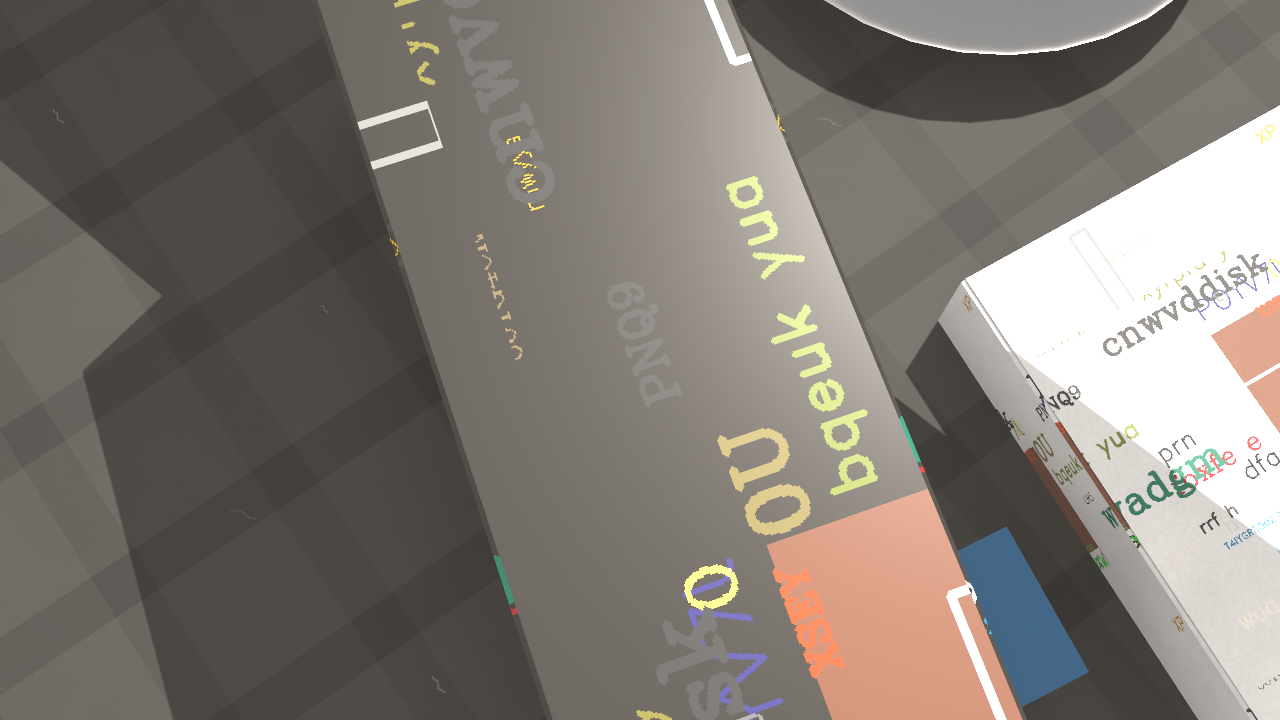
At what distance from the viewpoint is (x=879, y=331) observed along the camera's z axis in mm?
395

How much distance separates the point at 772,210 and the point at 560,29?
0.146ft

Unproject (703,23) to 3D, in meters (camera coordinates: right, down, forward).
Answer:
(0.010, -0.053, 0.247)

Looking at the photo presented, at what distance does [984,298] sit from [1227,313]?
56 millimetres

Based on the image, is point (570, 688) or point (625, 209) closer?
point (570, 688)

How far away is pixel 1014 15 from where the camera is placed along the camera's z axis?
0.406 m

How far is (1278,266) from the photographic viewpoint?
1.213 feet

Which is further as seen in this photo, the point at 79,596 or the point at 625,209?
the point at 79,596

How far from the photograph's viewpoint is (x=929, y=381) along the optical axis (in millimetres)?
392

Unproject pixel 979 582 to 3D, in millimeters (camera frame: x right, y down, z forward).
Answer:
(74, 48, 342)

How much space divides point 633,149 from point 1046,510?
0.186 m

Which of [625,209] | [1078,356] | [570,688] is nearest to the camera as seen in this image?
[570,688]

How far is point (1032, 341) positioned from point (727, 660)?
171mm

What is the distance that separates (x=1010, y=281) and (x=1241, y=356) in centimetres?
5.5

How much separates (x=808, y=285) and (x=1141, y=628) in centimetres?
18.2

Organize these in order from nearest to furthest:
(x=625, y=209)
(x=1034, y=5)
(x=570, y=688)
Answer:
(x=570, y=688) → (x=625, y=209) → (x=1034, y=5)

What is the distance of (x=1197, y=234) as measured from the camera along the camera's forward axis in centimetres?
37.2

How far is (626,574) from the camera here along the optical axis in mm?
222

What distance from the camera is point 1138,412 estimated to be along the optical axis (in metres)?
0.359

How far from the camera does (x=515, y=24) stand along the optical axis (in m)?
0.247

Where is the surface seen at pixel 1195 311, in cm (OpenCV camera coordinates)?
(12.9, -1.1, 36.6)

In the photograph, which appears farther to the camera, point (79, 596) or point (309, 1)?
point (309, 1)

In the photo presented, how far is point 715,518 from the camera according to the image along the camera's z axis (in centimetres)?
22.5
